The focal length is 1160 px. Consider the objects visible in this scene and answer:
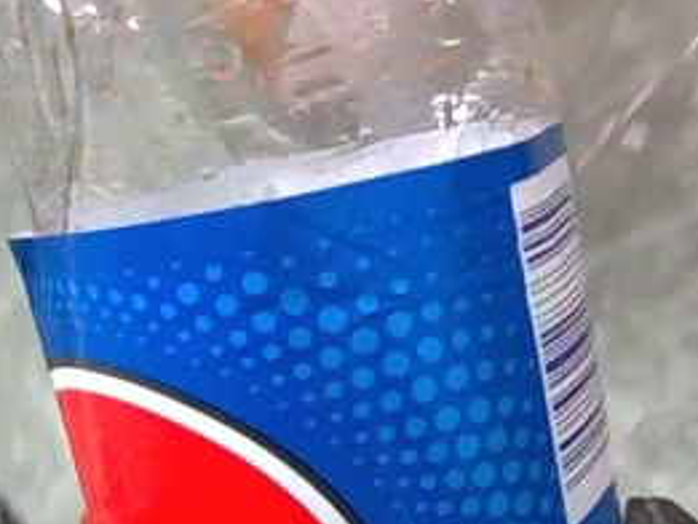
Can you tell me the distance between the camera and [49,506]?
433 millimetres

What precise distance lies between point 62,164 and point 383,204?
0.029m

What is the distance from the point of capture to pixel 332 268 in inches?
3.87

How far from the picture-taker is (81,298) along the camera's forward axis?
105 mm

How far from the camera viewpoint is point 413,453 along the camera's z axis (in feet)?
0.328

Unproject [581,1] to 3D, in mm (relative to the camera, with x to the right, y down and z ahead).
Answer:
(87, -96, 434)

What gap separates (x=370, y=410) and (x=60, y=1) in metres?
0.045

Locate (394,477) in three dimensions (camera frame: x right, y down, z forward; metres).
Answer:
(0.004, 0.019, 0.100)

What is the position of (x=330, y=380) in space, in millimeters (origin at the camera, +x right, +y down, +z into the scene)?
(-1, 10, 99)

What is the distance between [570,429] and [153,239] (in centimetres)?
4.2

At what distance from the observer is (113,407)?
0.346 feet

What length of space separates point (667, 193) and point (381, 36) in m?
0.309

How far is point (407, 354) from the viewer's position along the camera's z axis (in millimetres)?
99

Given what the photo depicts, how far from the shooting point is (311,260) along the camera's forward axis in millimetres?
98

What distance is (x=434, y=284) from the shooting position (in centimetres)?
10.0

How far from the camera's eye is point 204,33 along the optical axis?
102 millimetres
